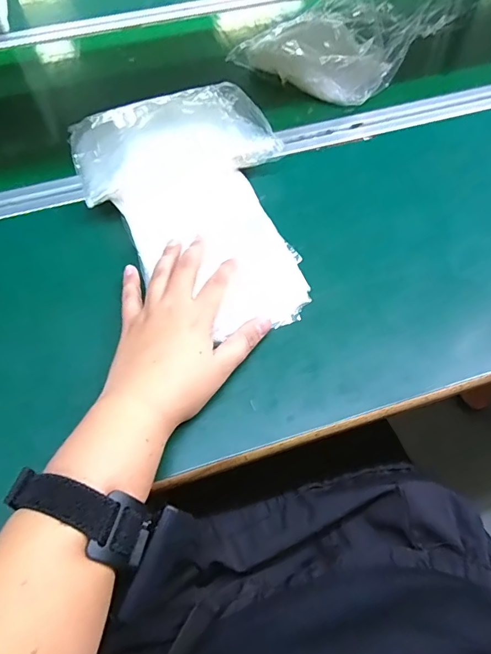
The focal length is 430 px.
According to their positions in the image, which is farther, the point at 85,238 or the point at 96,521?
the point at 85,238

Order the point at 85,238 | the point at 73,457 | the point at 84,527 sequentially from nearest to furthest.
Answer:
the point at 84,527
the point at 73,457
the point at 85,238

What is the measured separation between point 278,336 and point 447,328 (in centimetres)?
14.3

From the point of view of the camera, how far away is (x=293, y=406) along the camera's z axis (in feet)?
1.05

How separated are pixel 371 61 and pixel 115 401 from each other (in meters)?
0.48

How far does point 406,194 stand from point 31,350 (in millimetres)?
381

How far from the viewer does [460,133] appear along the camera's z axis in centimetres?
47.3

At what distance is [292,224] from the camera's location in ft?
1.36

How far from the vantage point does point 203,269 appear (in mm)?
345

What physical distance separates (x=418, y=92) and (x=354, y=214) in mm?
288

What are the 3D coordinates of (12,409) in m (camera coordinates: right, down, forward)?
(-0.178, 0.063, 0.328)

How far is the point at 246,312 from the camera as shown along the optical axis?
1.119 feet

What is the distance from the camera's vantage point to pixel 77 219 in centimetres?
41.2

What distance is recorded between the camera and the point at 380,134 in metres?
0.49

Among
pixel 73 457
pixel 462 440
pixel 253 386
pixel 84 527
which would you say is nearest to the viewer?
pixel 84 527

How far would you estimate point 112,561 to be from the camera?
0.23 meters

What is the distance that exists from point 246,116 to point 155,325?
0.870 ft

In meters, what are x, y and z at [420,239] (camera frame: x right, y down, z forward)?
(0.167, -0.083, 0.408)

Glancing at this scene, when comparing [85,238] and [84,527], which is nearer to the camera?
[84,527]

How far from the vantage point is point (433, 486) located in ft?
1.23

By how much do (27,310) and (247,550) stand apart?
0.898ft

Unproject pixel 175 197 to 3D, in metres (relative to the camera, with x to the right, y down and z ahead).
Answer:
(-0.066, -0.123, 0.406)

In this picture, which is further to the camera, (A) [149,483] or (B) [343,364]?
(B) [343,364]
